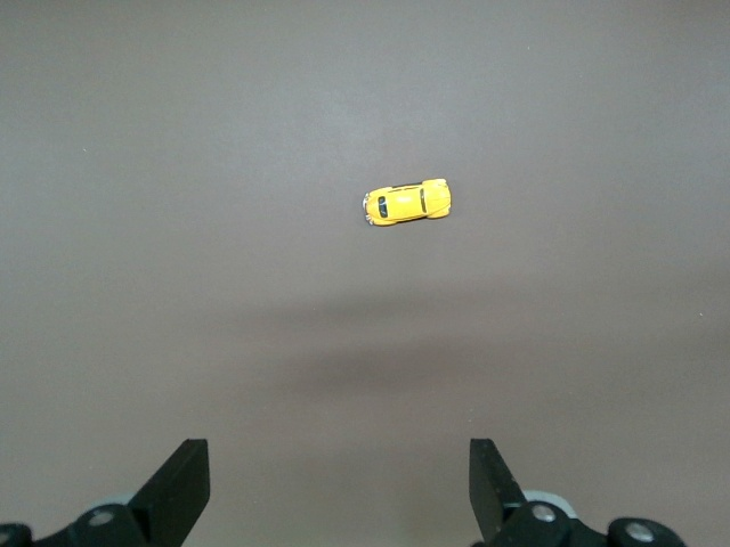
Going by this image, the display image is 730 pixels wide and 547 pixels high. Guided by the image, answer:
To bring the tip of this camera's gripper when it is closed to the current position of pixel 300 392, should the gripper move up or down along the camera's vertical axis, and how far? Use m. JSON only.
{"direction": "down", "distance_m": 0.097}

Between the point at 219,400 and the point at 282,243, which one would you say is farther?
the point at 219,400

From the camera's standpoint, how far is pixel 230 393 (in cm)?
61.5

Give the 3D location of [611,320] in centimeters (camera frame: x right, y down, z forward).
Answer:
(33.3, 5.8, 60.1)

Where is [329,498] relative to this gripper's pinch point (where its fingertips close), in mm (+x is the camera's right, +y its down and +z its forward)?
(-48, 261, 481)

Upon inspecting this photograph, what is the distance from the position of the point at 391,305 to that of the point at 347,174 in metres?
0.18

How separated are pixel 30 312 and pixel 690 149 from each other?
897 millimetres

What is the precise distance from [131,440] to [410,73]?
24.73 inches

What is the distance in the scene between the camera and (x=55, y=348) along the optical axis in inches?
23.70

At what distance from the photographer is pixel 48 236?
575mm

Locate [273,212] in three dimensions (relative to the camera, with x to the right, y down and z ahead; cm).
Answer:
(-12.3, -8.5, 57.2)

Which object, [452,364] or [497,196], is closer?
[497,196]

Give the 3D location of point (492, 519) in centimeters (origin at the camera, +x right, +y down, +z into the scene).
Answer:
(3.5, 6.8, 12.4)

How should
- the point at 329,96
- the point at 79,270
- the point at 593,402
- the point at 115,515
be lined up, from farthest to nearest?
the point at 593,402, the point at 79,270, the point at 329,96, the point at 115,515

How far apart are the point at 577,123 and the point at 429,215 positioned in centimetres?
22.0

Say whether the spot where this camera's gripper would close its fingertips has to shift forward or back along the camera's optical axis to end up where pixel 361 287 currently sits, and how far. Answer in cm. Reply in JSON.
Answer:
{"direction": "forward", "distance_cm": 42.6}

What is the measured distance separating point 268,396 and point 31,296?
1.131 feet

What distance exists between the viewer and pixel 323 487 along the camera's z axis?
64.2 centimetres

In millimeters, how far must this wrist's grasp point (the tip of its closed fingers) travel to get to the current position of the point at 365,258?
429

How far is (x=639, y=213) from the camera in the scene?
0.57m

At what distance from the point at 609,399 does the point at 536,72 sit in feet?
1.49

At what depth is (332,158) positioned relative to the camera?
561 millimetres

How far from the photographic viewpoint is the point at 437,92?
54.8 cm

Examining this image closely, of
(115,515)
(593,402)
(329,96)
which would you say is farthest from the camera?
(593,402)

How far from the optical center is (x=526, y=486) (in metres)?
0.64

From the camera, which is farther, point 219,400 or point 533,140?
point 219,400

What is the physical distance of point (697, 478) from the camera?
64.5 centimetres
